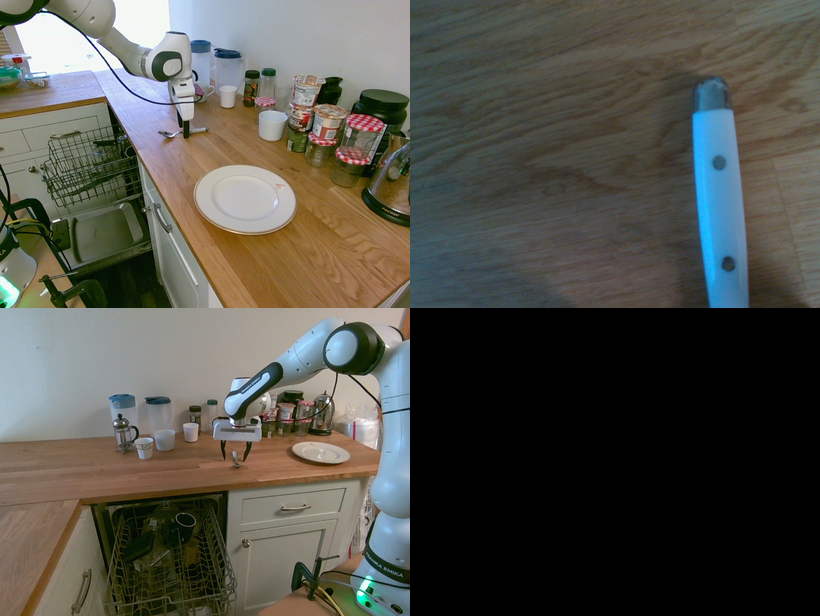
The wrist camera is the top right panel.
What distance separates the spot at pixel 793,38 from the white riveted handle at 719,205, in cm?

Around 7.0 cm

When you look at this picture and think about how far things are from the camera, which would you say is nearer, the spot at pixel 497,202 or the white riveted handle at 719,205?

The white riveted handle at 719,205

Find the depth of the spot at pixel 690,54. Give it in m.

Around 0.147 m

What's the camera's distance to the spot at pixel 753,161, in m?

Around 0.142 m

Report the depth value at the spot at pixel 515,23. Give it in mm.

Around 152 mm

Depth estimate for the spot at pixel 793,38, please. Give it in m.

Around 0.145 m

